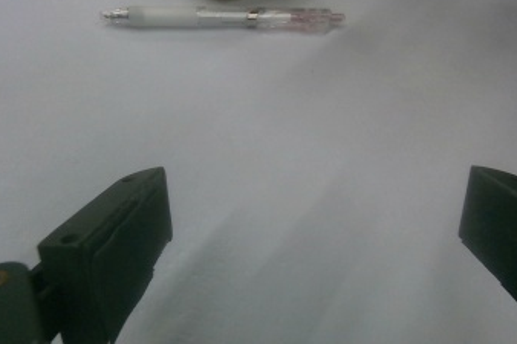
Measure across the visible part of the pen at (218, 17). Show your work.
Actual size: about 15.1 cm
Opposite edges: (101, 16), (343, 20)
Size in the image = sqrt((343 - 101)^2 + (20 - 16)^2) = 242 px
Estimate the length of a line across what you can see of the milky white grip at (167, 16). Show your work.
Actual size: about 3.8 cm
Opposite edges: (129, 16), (196, 16)
Size in the image = 196 - 129 = 67 px
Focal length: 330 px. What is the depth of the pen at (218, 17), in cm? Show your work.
Distance from the camera = focal length * actual size / size in the image = 330 * 15.1 / 242 = 20.6 cm
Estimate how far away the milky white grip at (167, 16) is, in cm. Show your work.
Distance from the camera = focal length * actual size / size in the image = 330 * 3.8 / 67 = 18.7 cm
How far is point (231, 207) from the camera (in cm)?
14.0
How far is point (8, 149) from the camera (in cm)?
13.9
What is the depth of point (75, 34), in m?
0.185
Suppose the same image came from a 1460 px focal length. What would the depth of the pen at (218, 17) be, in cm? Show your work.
Distance from the camera = focal length * actual size / size in the image = 1460 * 15.1 / 242 = 91.1 cm
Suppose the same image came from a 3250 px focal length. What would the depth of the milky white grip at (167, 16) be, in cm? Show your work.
Distance from the camera = focal length * actual size / size in the image = 3250 * 3.8 / 67 = 184.3 cm
